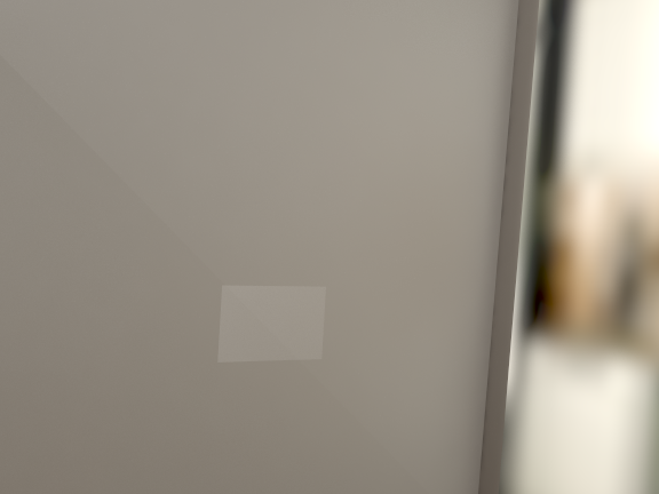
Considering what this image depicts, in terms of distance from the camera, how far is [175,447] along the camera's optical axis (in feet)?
12.6

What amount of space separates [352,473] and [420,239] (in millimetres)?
1026

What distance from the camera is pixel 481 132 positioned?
4.48 meters

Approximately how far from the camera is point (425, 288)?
4383 mm

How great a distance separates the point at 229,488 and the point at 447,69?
77.7 inches

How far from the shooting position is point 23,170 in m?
3.47

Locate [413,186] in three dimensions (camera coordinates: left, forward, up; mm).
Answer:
(-355, 4318, 255)

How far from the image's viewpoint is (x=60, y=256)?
3.56m

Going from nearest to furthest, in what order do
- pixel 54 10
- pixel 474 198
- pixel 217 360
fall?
pixel 54 10, pixel 217 360, pixel 474 198

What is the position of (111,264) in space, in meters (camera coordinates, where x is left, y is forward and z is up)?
(0.79, 3.66, -0.06)

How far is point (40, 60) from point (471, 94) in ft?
6.21

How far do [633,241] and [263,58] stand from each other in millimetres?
1573

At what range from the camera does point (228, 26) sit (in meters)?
3.83

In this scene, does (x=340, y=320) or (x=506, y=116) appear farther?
(x=506, y=116)

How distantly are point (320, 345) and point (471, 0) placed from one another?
5.36ft

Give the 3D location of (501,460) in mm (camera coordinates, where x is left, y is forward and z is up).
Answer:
(-746, 4457, -926)

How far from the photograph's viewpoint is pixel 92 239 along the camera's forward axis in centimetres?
361

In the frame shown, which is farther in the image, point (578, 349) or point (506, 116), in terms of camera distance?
point (506, 116)

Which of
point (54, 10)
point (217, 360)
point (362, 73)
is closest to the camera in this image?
point (54, 10)

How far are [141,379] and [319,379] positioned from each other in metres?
0.77

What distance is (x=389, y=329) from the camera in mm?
4302

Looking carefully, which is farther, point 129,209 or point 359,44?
point 359,44

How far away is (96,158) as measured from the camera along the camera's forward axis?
11.8 ft
